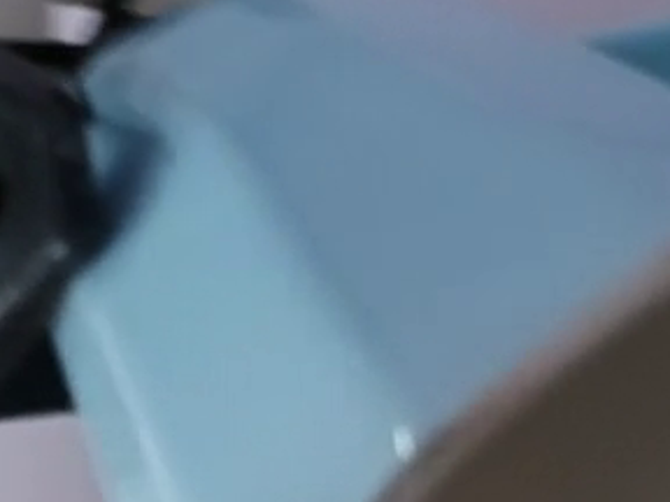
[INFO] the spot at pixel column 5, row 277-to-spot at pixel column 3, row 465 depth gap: 500 mm
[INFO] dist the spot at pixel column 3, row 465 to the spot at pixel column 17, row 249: 536 mm
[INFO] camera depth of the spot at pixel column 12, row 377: 185 mm
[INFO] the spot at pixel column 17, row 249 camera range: 133 mm
